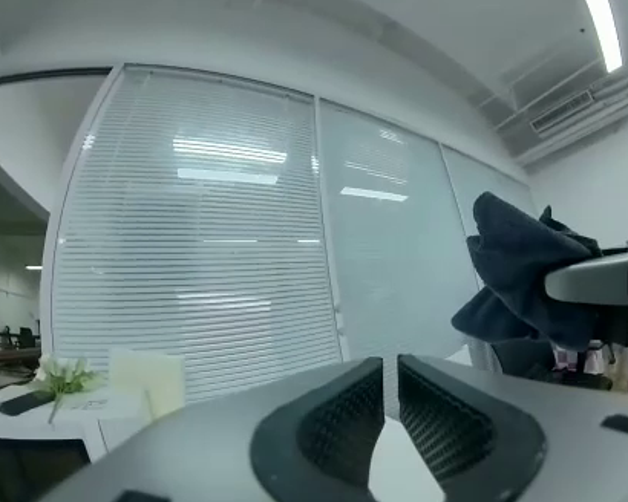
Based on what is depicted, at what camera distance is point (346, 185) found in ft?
3.824

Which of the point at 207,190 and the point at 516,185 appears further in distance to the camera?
the point at 516,185

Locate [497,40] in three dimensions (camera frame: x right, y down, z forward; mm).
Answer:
(1753, -2283, 1363)

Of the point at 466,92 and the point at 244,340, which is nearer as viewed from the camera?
the point at 244,340

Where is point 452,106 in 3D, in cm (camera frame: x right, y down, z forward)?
(140.3, -158.8, 190.2)

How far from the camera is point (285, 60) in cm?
121.4

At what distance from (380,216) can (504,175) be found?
7.051ft

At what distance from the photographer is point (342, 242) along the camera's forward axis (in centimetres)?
108.1

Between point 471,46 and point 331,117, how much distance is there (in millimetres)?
2047

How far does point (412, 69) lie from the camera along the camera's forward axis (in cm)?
178.4

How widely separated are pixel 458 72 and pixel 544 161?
195.5 cm

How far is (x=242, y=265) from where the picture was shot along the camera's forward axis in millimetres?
912

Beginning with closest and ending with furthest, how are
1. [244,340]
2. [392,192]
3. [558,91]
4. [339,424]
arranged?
[339,424] < [244,340] < [392,192] < [558,91]

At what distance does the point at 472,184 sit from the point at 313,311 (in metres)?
1.742

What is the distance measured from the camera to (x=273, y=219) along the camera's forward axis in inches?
39.21

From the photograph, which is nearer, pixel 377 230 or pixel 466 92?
pixel 377 230

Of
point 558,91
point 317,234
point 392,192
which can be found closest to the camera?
point 317,234

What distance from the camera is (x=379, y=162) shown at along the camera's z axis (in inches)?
50.64

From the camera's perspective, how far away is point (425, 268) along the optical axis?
121.8 cm

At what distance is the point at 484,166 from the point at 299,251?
7.073 feet

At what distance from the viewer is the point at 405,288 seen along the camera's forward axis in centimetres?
113.7

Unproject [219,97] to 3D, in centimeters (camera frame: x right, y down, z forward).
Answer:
(-50.2, -73.3, 102.6)

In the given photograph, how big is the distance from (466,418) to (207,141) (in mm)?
1178
